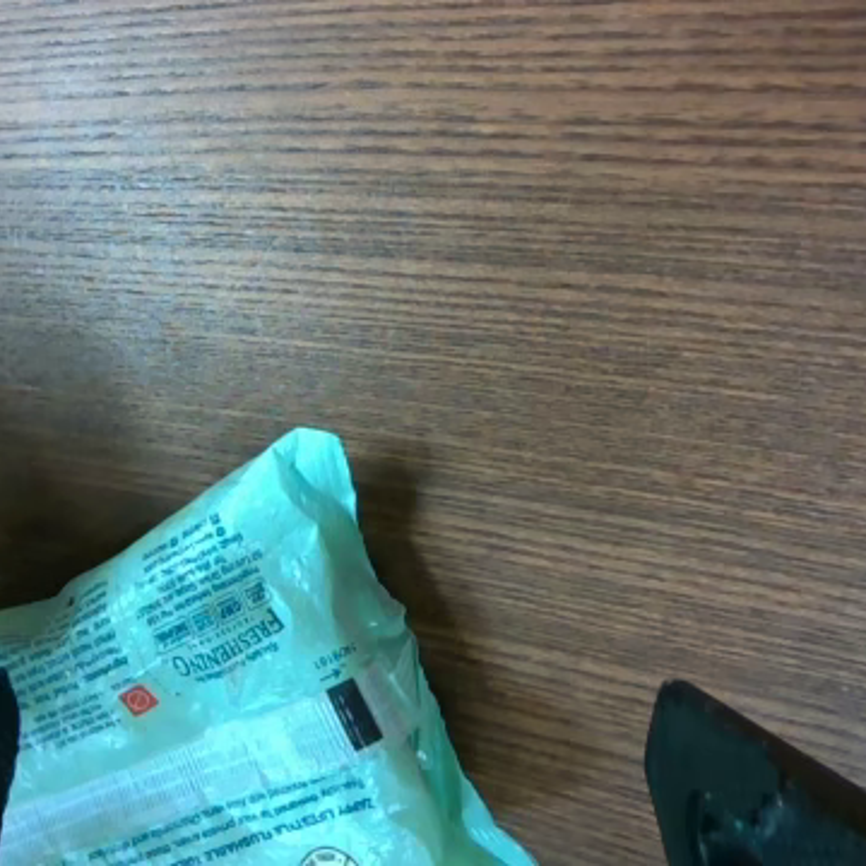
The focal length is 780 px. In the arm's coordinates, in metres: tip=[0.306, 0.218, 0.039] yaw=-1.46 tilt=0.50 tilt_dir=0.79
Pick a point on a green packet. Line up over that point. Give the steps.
Green packet: pixel (234, 734)
Going straight down, the gripper lands at: (388, 649)
Offset right in the image ≈ -0.026 m
Offset up in the image ≈ -0.017 m
Image right, in the arm's axes = (cos(yaw), sin(yaw)) = (cos(-1.46), sin(-1.46)) = (0.111, -0.994)
Image up, in the arm's axes = (-sin(yaw), cos(yaw)) = (0.994, 0.111)
Move = offset right × image right + offset up × image up = -0.026 × (0.111, -0.994) + (-0.017) × (0.994, 0.111) = (-0.020, 0.024) m
Goal = tip + move = (0.306, 0.218) + (-0.020, 0.024) = (0.286, 0.242) m
Length of the move = √((-0.020)² + 0.024²) = 0.031 m
Lined up before the move (within 0.02 m)? 0.031 ≥ 0.02, so no
